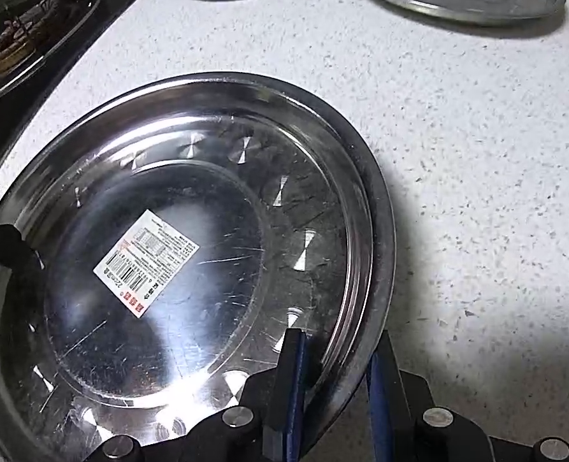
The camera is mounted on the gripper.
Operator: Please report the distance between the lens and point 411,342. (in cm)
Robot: 13.9
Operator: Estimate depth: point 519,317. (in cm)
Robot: 13.2
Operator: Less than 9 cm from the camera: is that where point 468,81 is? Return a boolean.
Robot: False
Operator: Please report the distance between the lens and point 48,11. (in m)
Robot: 0.333
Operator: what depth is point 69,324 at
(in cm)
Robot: 15.3
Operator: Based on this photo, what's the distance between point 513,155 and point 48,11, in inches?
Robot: 18.5
